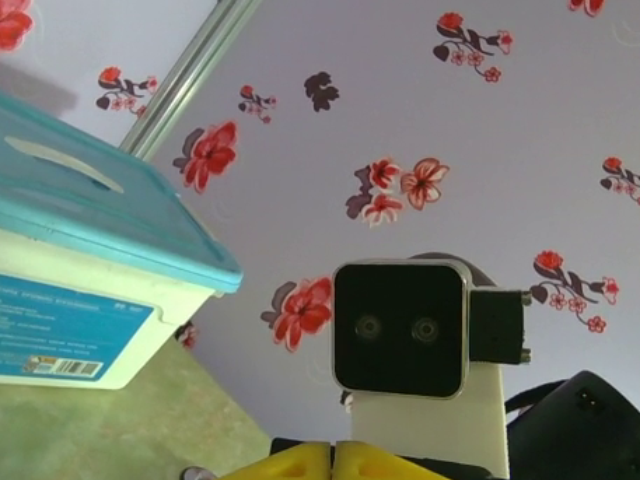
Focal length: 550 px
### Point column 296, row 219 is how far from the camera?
Roughly 31.1 inches from the viewpoint.

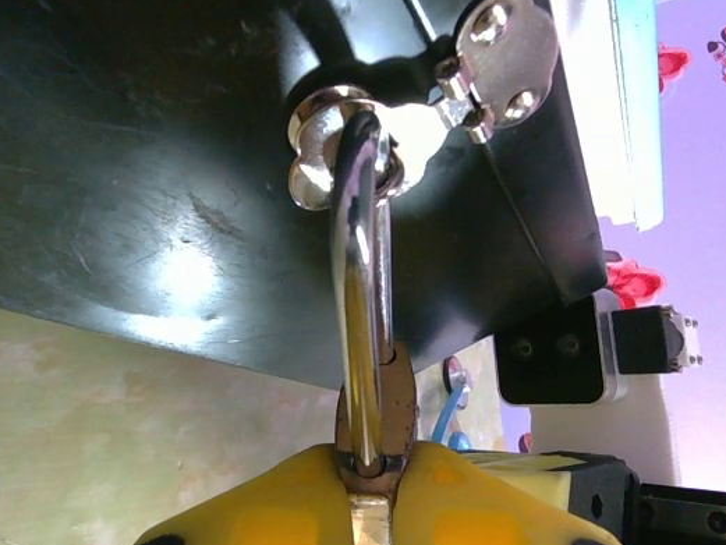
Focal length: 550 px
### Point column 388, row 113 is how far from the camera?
Roughly 2.8 inches from the viewpoint.

